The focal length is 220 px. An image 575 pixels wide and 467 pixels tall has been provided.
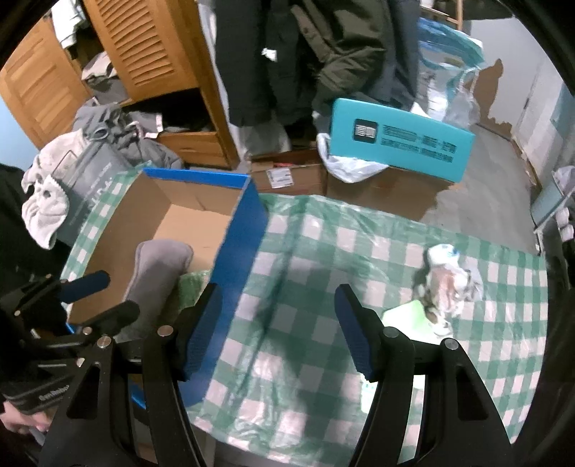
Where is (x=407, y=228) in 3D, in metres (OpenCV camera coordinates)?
(0.202, -0.006, 0.305)

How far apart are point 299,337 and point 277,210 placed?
20.1cm

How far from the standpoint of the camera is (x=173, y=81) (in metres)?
0.560

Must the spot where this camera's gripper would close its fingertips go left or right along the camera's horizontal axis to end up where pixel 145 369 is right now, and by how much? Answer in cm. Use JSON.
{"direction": "left", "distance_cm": 4.4}

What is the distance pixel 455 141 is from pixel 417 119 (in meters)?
0.108

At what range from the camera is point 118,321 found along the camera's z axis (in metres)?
0.116

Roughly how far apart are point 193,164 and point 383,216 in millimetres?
920

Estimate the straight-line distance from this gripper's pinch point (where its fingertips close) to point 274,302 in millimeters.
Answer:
167

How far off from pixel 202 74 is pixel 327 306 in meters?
0.740

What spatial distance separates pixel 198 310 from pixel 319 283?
0.230m

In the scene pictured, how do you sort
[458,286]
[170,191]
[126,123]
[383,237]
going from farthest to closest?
[126,123] > [170,191] > [383,237] > [458,286]

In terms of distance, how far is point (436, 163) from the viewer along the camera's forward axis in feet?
1.301

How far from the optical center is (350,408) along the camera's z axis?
0.212 m

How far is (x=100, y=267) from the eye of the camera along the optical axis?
0.899ft

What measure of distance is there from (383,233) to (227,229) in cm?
23.0

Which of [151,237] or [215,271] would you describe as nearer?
[215,271]

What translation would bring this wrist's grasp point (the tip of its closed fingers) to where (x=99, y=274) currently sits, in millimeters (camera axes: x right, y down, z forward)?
(-162, 2, 20)

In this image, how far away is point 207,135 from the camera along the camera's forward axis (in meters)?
0.773

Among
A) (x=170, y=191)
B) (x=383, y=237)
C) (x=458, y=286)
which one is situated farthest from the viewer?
(x=170, y=191)

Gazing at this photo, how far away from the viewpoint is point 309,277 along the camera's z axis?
30.0 centimetres

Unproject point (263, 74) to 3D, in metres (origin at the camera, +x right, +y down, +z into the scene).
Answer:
(-0.035, -0.387, 0.442)

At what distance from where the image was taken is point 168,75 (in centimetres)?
53.7

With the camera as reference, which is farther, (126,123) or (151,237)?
(126,123)

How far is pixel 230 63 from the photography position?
41.2 centimetres

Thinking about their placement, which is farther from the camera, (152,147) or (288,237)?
(152,147)

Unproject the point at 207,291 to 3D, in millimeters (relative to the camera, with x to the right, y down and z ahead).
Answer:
(-35, 30, 104)

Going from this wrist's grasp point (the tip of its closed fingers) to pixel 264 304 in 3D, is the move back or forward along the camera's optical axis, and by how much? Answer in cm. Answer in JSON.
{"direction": "forward", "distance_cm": 16.0}
